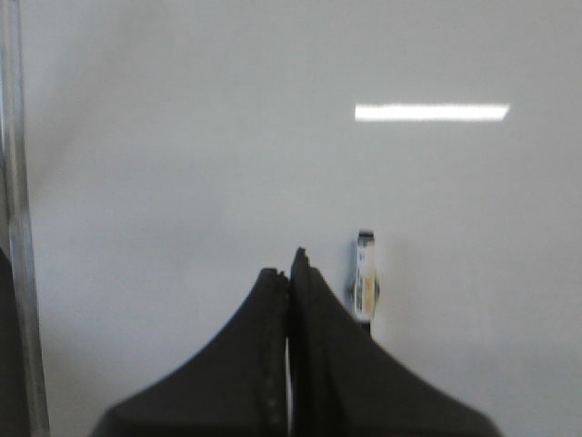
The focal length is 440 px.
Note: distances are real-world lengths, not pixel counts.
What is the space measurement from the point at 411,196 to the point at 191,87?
217mm

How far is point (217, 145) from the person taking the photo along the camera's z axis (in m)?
0.401

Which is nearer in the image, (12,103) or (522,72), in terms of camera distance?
(522,72)

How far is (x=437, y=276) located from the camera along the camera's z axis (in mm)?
400

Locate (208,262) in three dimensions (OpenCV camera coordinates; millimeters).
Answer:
(-77, 60, 415)

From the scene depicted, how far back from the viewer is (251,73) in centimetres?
39.2

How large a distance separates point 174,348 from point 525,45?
0.412 meters

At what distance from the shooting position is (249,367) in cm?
7.4

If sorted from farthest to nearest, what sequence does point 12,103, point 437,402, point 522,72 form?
point 12,103, point 522,72, point 437,402

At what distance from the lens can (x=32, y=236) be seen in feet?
1.395

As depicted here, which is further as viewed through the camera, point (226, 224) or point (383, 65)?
point (226, 224)

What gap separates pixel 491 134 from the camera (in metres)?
0.381

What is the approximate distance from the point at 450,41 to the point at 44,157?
0.376m

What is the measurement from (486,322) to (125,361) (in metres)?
0.341

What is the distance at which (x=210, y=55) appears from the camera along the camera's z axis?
0.394 meters

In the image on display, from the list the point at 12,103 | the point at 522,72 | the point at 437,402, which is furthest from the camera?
the point at 12,103

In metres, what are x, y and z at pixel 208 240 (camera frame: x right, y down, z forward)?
(-0.077, 0.039, 0.412)

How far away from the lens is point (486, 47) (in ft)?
1.227

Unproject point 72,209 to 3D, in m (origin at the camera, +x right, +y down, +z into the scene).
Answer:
(-0.205, 0.011, 0.419)

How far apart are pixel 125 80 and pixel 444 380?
0.399 m

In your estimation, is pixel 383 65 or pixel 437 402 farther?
pixel 383 65

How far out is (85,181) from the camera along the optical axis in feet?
1.361

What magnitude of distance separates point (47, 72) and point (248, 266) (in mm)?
254
